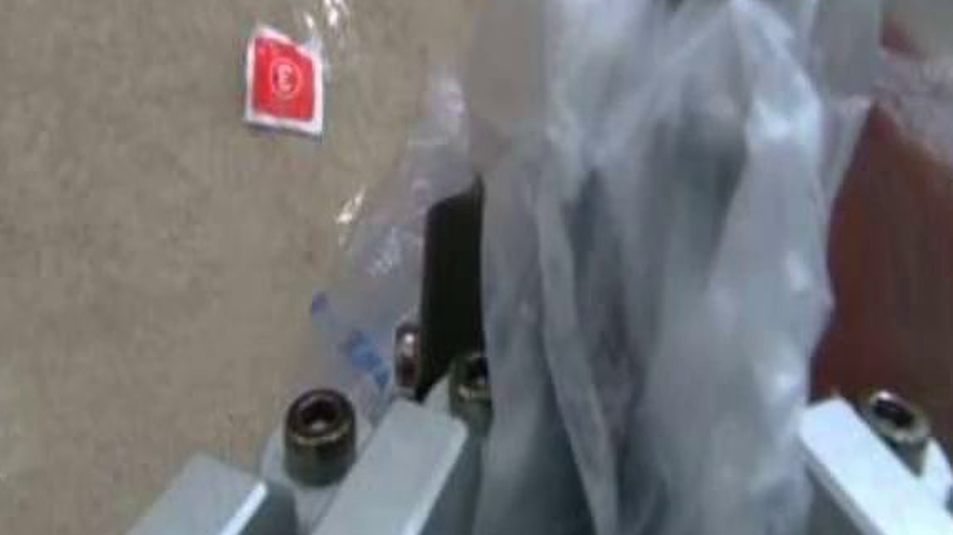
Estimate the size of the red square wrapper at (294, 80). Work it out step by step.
Real size ~ 4.6 cm
Edge pixels: (247, 79), (323, 81)
Size in pixels = sqrt((323 - 247)**2 + (81 - 79)**2) = 76 px
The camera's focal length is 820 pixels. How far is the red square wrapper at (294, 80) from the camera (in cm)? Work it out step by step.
Depth = focal length * real size / size in pixels = 820 * 4.6 / 76 = 49.6 cm
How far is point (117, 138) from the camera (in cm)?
46.3
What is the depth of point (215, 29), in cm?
50.3
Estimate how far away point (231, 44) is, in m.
0.503
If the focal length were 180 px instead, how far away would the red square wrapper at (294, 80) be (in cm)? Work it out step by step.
Depth = focal length * real size / size in pixels = 180 * 4.6 / 76 = 10.9 cm
